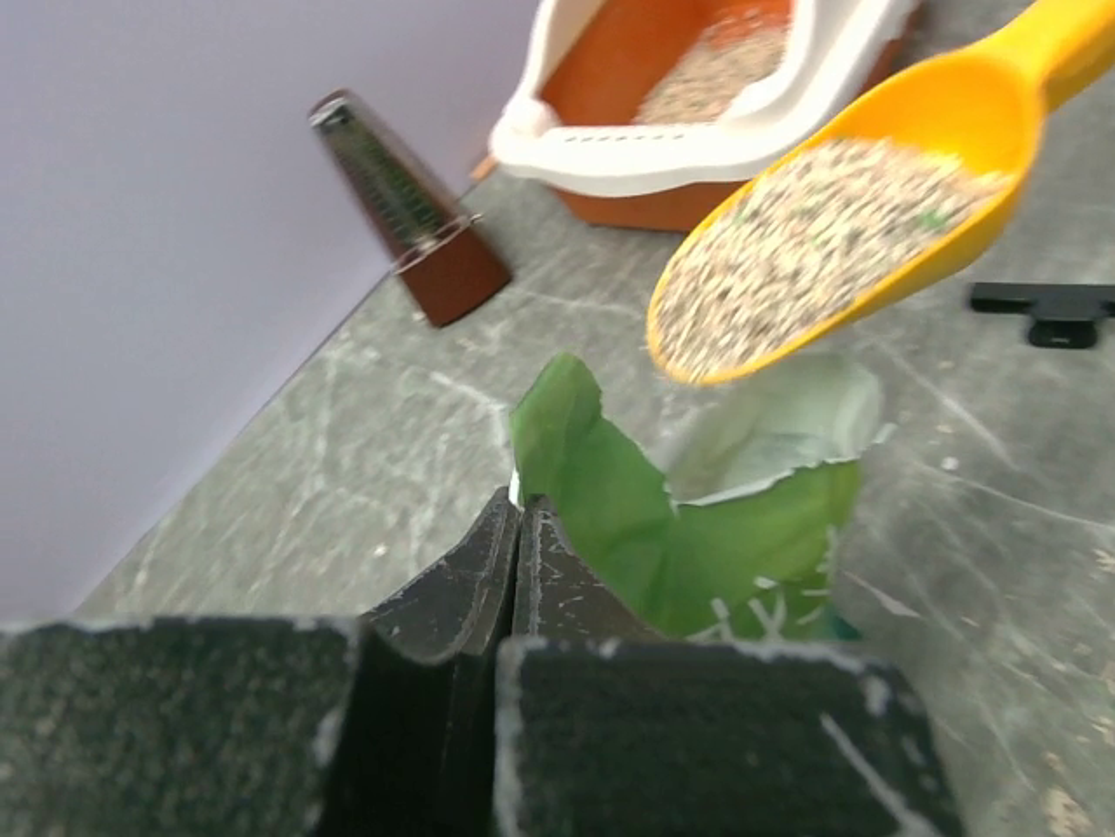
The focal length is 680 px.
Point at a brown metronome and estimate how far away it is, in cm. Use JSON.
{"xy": [446, 265], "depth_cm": 60.9}
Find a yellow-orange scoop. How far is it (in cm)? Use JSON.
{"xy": [978, 103], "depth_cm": 19.0}
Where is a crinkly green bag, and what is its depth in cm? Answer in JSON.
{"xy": [709, 532], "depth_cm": 20.3}
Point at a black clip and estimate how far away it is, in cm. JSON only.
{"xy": [1067, 313], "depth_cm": 37.5}
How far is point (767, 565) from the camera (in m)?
0.211
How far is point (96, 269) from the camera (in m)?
0.592
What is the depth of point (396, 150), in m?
0.565
